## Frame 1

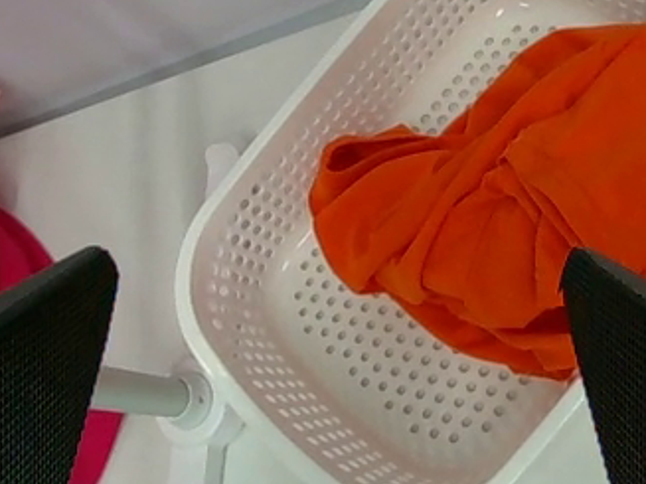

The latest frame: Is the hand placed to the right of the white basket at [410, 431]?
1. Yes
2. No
2
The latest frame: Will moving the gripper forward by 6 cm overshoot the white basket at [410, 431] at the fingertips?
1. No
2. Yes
1
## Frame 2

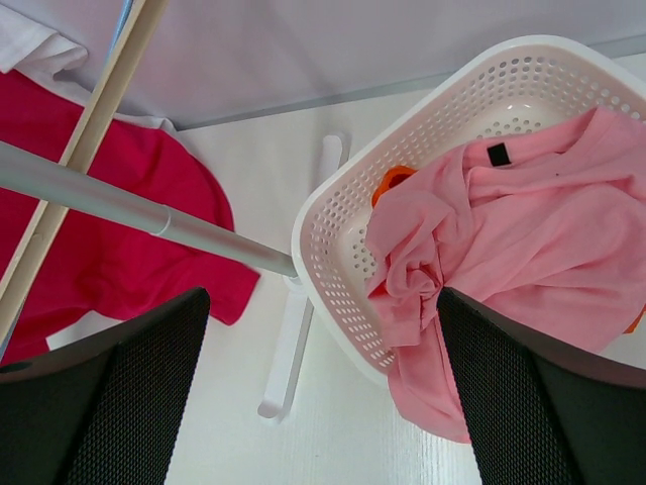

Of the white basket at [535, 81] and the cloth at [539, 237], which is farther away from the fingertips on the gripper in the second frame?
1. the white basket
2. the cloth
1
